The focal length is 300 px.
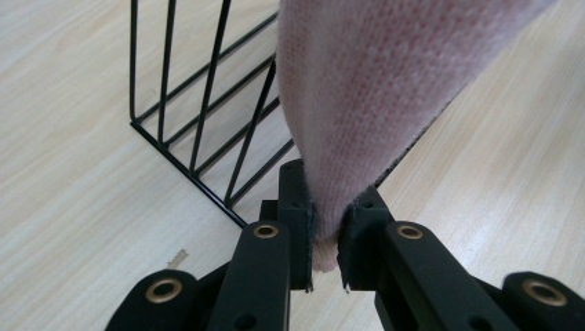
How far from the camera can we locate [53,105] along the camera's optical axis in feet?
0.743

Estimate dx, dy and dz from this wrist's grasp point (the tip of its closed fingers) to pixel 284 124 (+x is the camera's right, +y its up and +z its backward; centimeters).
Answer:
(-1.5, 3.9, -11.4)

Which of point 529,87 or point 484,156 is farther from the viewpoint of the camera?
point 529,87

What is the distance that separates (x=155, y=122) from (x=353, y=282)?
0.197 m

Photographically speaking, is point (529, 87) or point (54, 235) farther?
point (529, 87)

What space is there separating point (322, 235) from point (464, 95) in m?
0.222

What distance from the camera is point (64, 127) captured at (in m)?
0.219

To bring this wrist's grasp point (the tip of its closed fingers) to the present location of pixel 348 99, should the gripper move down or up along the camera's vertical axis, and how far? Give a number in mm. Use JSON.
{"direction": "up", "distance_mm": 21}

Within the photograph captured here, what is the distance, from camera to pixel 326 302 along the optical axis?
7.13 inches

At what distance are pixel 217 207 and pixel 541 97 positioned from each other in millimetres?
279

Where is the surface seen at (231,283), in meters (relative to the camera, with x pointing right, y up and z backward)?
(-0.012, -0.022, -0.056)

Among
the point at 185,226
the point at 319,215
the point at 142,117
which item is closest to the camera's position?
the point at 319,215

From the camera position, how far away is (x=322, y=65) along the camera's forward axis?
0.205 ft

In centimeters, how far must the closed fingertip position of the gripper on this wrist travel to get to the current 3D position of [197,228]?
11.2

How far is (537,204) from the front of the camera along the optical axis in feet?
0.697

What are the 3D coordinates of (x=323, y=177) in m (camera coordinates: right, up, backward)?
(0.008, -0.003, -0.076)

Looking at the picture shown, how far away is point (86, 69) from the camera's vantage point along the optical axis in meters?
0.242

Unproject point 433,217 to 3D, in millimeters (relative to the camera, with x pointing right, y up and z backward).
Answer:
(97, -35, -205)

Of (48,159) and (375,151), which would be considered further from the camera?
(48,159)

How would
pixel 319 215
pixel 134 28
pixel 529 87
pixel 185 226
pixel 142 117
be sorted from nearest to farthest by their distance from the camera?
1. pixel 319 215
2. pixel 134 28
3. pixel 185 226
4. pixel 142 117
5. pixel 529 87

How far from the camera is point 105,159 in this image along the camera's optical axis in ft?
0.689

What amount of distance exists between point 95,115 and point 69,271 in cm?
11.2

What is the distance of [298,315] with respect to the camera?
178 mm

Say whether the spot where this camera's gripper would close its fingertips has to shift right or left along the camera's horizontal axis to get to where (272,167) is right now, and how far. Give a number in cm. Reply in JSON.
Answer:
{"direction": "left", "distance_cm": 2.4}

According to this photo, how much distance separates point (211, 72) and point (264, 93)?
36mm

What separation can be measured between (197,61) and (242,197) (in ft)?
0.414

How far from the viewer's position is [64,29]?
0.258 meters
